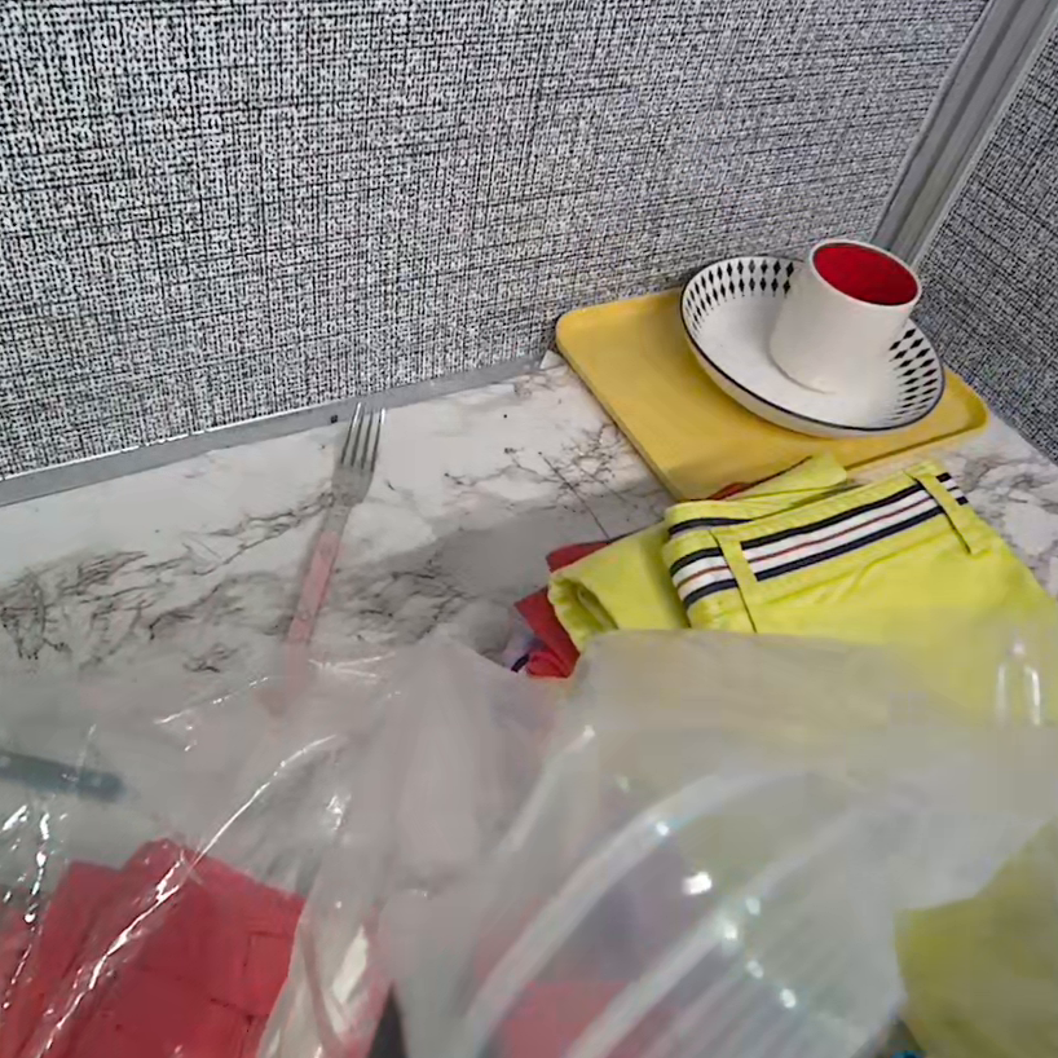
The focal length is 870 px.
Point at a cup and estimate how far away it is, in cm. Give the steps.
Pixel: (851, 294)
Edge pixels: (816, 388), (870, 244)
Size in the image = √((870 - 816)² + (388 - 244)²) = 154 px
Real size ≈ 10.9 cm
Depth = focal length × real size / size in the image = 870 × 10.9 / 154 = 61.6 cm
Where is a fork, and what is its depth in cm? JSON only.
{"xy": [360, 439], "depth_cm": 59.1}
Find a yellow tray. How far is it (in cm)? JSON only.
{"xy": [705, 444], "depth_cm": 61.8}
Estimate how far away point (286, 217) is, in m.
0.54
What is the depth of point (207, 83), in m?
0.47
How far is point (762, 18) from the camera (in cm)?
59.9
